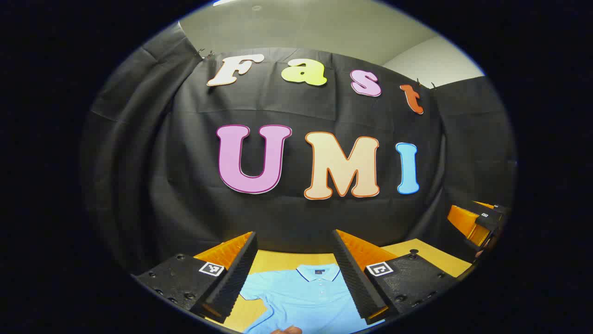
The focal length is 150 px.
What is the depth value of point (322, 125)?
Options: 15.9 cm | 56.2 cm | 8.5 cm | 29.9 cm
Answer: 56.2 cm
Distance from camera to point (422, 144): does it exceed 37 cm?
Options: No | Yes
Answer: Yes
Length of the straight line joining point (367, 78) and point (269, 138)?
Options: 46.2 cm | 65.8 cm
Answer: 65.8 cm
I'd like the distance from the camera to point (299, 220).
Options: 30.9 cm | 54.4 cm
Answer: 54.4 cm
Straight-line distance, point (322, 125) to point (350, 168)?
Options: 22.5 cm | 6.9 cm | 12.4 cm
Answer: 22.5 cm
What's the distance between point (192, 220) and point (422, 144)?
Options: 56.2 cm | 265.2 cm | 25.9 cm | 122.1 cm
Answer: 122.1 cm
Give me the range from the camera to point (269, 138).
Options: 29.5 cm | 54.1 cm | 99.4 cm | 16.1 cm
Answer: 54.1 cm
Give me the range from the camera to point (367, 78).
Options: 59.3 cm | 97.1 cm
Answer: 59.3 cm
